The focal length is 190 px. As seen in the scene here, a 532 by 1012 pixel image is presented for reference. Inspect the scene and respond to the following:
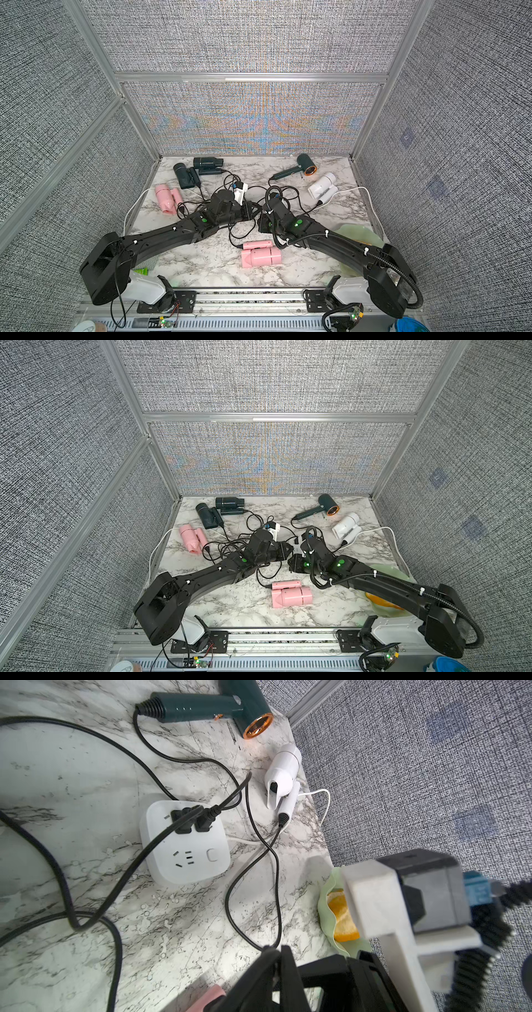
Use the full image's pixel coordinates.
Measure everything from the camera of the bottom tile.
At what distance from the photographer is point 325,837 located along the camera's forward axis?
0.647 meters

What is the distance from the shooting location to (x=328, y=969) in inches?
4.45

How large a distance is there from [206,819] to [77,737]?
0.147 m

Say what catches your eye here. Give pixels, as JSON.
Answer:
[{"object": "black cord", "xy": [278, 910]}]

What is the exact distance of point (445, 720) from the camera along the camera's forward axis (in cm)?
42.8

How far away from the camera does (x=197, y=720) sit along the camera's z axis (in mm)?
317

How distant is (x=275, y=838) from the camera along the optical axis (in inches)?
14.72

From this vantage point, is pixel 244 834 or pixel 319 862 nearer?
pixel 244 834

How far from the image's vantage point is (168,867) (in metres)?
0.200

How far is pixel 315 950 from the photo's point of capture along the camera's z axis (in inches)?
15.96

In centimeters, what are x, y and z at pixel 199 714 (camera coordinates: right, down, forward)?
(-11.3, -19.8, 29.1)

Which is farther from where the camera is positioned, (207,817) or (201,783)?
(201,783)

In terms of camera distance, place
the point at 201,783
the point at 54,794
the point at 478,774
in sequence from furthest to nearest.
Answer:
the point at 478,774
the point at 201,783
the point at 54,794

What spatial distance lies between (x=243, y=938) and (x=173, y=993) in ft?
0.336

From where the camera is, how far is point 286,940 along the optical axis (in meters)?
0.346

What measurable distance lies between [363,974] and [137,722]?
1.134 feet

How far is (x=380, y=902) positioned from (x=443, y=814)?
0.541m

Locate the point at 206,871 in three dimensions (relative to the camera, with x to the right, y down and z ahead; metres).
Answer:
(-0.080, 0.027, 0.232)
